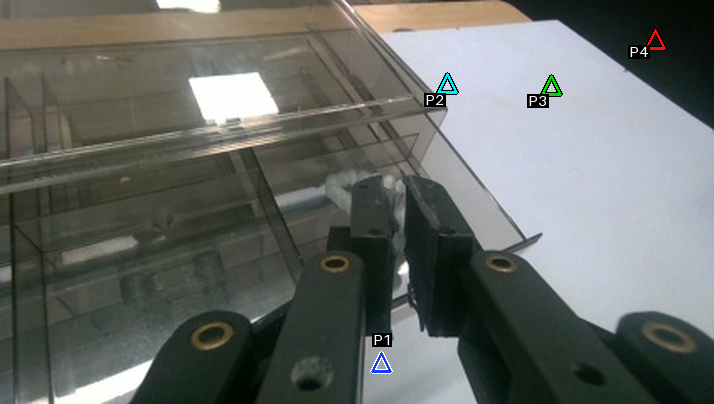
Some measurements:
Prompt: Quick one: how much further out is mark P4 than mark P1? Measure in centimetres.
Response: 66.1

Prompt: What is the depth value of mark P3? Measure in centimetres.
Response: 40.8

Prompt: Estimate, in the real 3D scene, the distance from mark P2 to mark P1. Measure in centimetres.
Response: 28.3

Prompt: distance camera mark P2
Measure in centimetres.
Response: 36.8

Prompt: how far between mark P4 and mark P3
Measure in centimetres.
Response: 69.6

